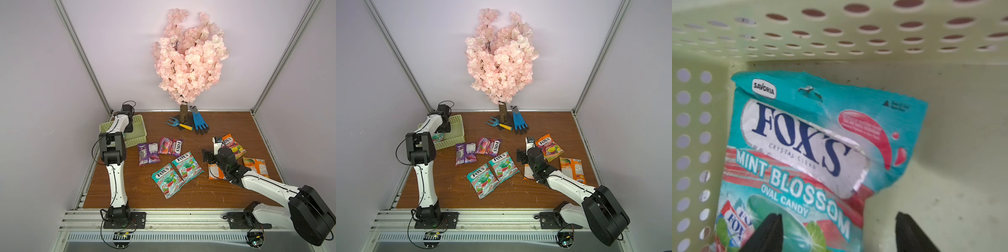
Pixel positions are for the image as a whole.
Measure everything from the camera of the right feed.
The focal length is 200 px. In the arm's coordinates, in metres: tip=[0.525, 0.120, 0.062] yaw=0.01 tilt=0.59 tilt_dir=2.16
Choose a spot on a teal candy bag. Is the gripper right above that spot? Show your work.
Teal candy bag: pixel (797, 144)
Where the gripper would land: (846, 198)
Gap right in the picture ≈ -0.031 m
Gap up in the picture ≈ 0.025 m
Picture right, in the arm's axes = (cos(yaw), sin(yaw)) = (cos(0.01), sin(0.01)) = (1.000, 0.010)
Picture up, in the arm's axes = (-sin(yaw), cos(yaw)) = (-0.010, 1.000)
Move = gap right * picture right + gap up * picture up = -0.031 * (1.000, 0.010) + 0.025 * (-0.010, 1.000) = (-0.031, 0.025) m
New position = tip + move = (0.525, 0.120) + (-0.031, 0.025) = (0.494, 0.145) m
Distance to move = sqrt((-0.031)^2 + 0.025^2) = 0.040 m
Lined up (within 0.02 m)? 0.040 >= 0.02, so no
